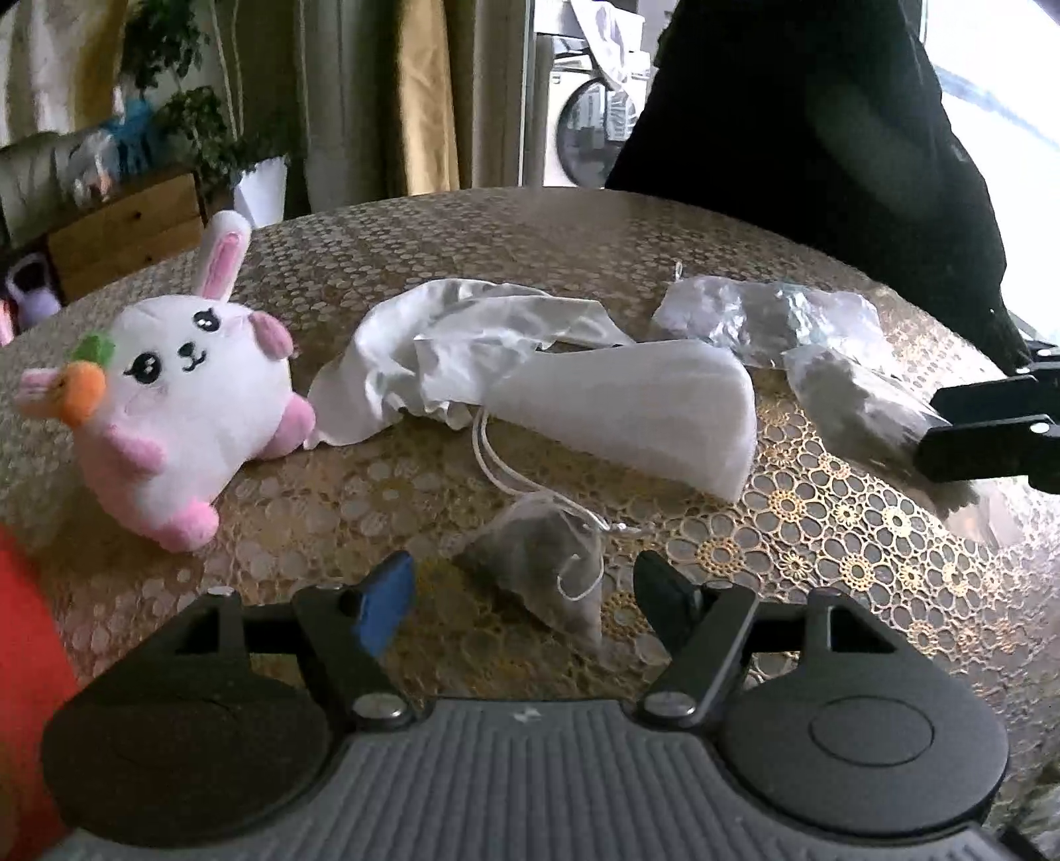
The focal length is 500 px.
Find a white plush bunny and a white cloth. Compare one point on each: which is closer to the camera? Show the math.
White plush bunny: at (167, 402), depth ≈ 14.0 cm
White cloth: at (660, 408), depth ≈ 20.8 cm
Depths: 14.0 < 20.8
Closer to the camera: white plush bunny
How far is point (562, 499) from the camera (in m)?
0.199
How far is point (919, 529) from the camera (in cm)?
19.0
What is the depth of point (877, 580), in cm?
17.1
